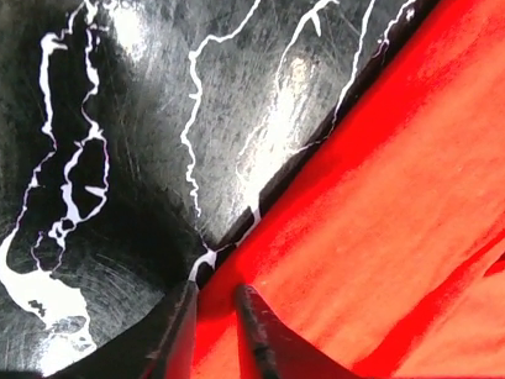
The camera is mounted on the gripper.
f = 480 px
**Question:** does the gripper's pointing line pass within 4.1 cm of the red cloth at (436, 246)
A) No B) Yes
**Answer:** A) No

**Question:** Along the approach vector, what's the offset from the TCP to the red cloth?
A) 5.9 cm B) 11.2 cm C) 1.6 cm D) 3.1 cm
**Answer:** D) 3.1 cm

